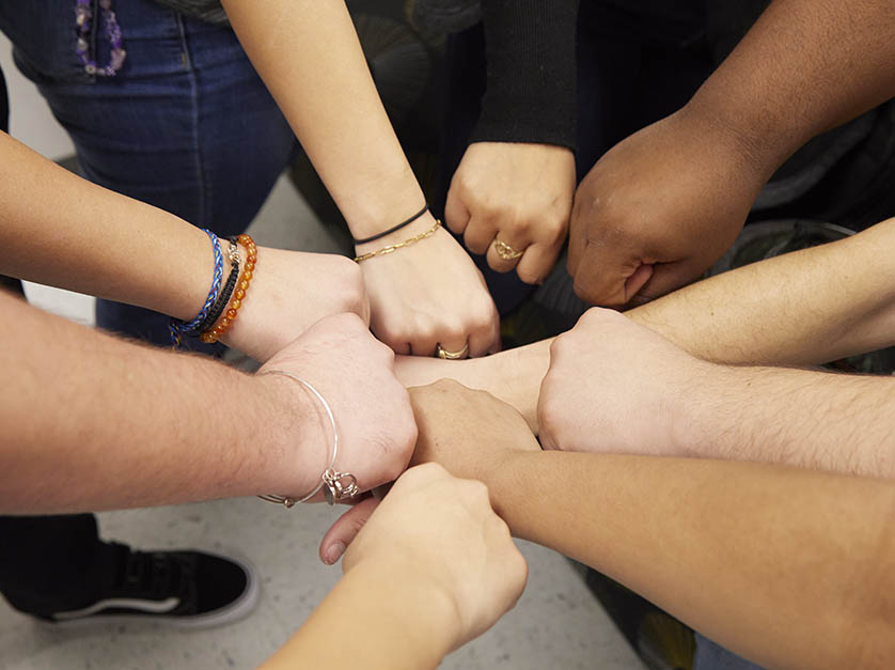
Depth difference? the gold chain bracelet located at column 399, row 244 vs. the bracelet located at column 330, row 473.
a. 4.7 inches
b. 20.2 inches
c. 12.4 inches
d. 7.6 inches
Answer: a. 4.7 inches
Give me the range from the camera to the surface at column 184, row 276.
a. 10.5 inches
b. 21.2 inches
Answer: b. 21.2 inches
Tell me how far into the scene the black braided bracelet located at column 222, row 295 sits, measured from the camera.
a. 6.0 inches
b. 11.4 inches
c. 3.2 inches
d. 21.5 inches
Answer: d. 21.5 inches
